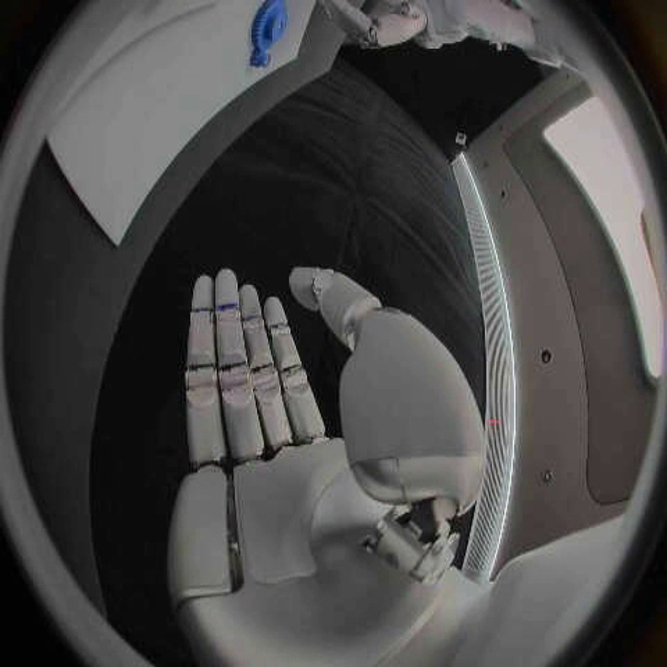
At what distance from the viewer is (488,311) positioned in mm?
1277

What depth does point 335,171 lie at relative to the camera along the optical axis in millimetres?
787

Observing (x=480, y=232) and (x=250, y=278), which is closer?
(x=250, y=278)

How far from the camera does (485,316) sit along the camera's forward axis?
128.8cm

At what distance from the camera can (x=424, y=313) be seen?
89.7cm

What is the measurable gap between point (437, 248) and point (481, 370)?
81.6 centimetres

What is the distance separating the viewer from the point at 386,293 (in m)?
0.78

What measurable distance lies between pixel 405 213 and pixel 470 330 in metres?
0.83

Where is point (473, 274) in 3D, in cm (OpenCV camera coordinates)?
(134.8, -43.3, 140.5)

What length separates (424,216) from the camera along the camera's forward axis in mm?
1140

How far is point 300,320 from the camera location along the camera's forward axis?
1.887 feet

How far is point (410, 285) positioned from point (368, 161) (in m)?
0.67

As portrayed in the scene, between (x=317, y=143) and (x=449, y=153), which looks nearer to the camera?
(x=317, y=143)

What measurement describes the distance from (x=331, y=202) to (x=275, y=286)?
0.42m

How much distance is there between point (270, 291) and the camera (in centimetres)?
54.2

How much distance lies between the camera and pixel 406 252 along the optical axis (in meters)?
0.93

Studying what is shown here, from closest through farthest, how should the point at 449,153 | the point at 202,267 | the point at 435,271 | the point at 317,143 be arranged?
1. the point at 202,267
2. the point at 317,143
3. the point at 435,271
4. the point at 449,153

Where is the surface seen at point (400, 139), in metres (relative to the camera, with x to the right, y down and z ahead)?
(0.681, -1.450, 1.324)

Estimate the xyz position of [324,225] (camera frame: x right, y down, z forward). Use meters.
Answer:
(-0.015, -0.334, 0.687)

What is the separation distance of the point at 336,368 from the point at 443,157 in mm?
3047

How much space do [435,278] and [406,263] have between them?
0.28m

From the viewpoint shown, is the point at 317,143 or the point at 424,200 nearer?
the point at 317,143

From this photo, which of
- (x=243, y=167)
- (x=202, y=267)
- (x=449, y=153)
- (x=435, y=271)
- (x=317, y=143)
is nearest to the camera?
(x=202, y=267)
